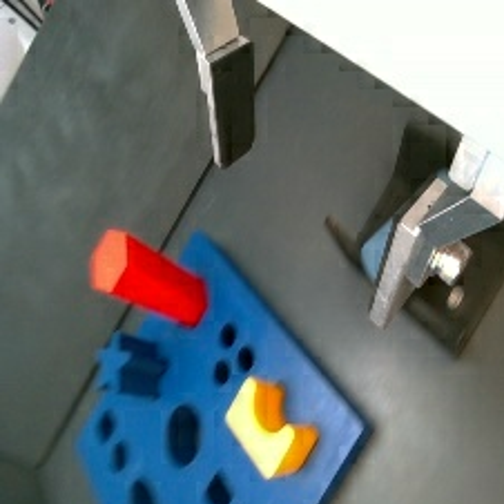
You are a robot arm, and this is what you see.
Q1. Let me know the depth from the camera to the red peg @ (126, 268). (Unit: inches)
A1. 10

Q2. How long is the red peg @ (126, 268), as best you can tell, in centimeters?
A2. 11

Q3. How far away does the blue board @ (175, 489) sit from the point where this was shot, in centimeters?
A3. 32

